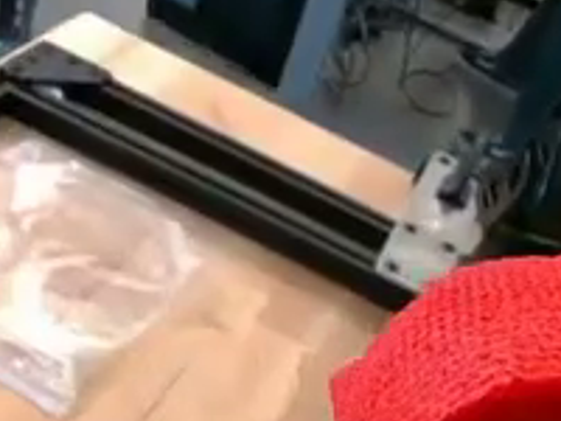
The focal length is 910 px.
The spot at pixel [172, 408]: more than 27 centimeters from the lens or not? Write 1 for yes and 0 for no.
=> 1
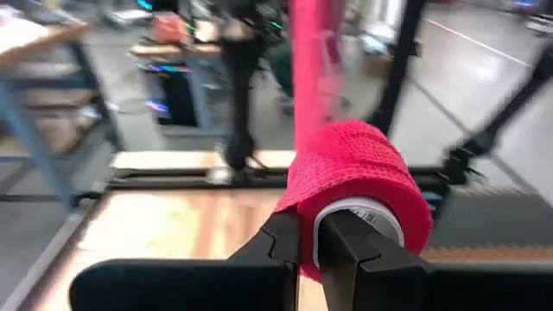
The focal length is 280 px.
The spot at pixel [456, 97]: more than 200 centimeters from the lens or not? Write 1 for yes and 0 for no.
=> 1
